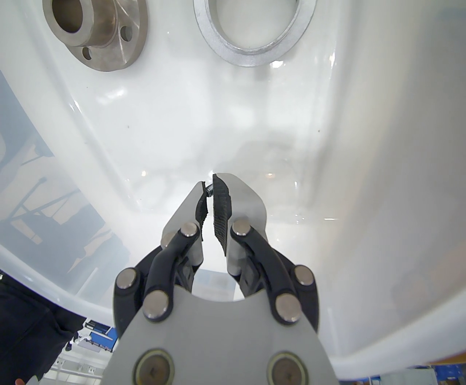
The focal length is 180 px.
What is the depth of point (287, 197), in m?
0.14
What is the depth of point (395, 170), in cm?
9.5
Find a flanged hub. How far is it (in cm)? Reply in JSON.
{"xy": [108, 54], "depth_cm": 9.1}
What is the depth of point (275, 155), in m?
0.12
